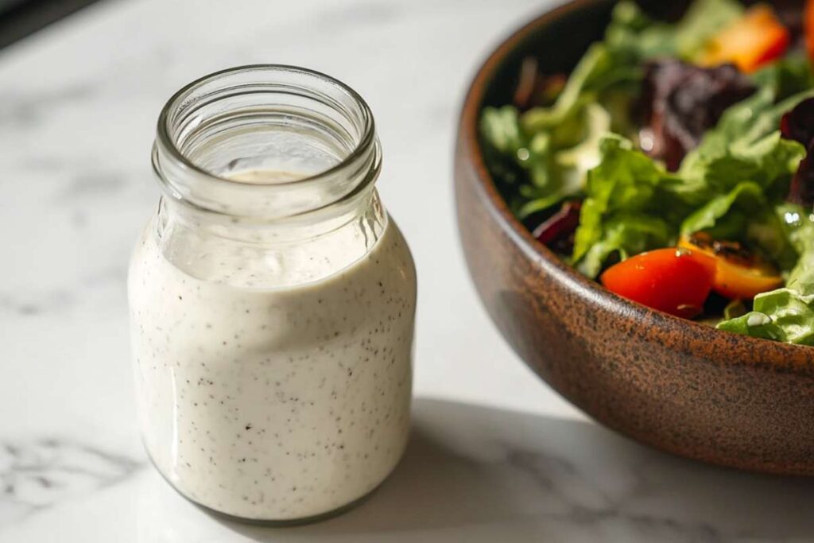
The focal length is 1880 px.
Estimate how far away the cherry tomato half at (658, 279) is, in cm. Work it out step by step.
Edge pixels: (602, 272), (704, 305)
True span ≈ 2.7 cm
Span in pixels = √((704 - 602)² + (305 - 272)²) = 107 px
Depth = focal length · true span / span in pixels = 1880 · 2.7 / 107 = 47.4 cm
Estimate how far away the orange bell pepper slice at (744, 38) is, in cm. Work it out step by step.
Edge pixels: (701, 65), (772, 11)
True span ≈ 2.8 cm
Span in pixels = √((772 - 701)² + (65 - 11)²) = 89 px
Depth = focal length · true span / span in pixels = 1880 · 2.8 / 89 = 59.1 cm
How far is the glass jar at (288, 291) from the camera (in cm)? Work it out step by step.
Edge pixels: (271, 64), (271, 521)
True span ≈ 10.8 cm
Span in pixels = 521 - 64 = 457 px
Depth = focal length · true span / span in pixels = 1880 · 10.8 / 457 = 44.4 cm
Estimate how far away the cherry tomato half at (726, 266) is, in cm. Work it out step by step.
Edge pixels: (681, 237), (761, 293)
True span ≈ 2.5 cm
Span in pixels = √((761 - 681)² + (293 - 237)²) = 98 px
Depth = focal length · true span / span in pixels = 1880 · 2.5 / 98 = 48.0 cm
